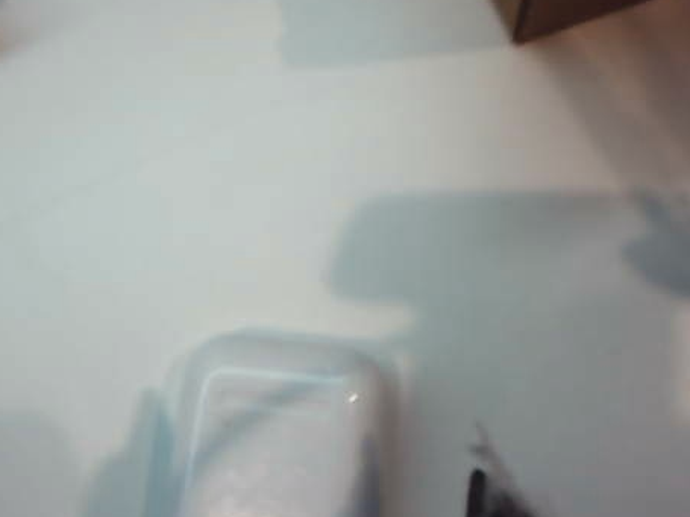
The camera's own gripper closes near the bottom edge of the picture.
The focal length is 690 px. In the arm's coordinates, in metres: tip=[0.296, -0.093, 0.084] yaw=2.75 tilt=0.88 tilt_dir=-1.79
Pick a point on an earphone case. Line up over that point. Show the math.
Earphone case: at (273, 464)
Spot straight below the gripper: (265, 495)
Error right in the image ≈ 0.002 m
Error up in the image ≈ 0.005 m
Image right, in the arm's axes = (cos(yaw), sin(yaw)) = (cos(2.75), sin(2.75)) = (-0.924, 0.382)
Image up, in the arm's axes = (-sin(yaw), cos(yaw)) = (-0.382, -0.924)
Move = error right · image right + error up · image up = 0.002 · (-0.924, 0.382) + 0.005 · (-0.382, -0.924) = (-0.004, -0.004) m
New position = tip + move = (0.296, -0.093) + (-0.004, -0.004) = (0.292, -0.097) m
Distance to move = √((-0.004)² + (-0.004)²) = 0.006 m
Lined up to begin with (within 0.02 m)? 0.006 < 0.02, so yes
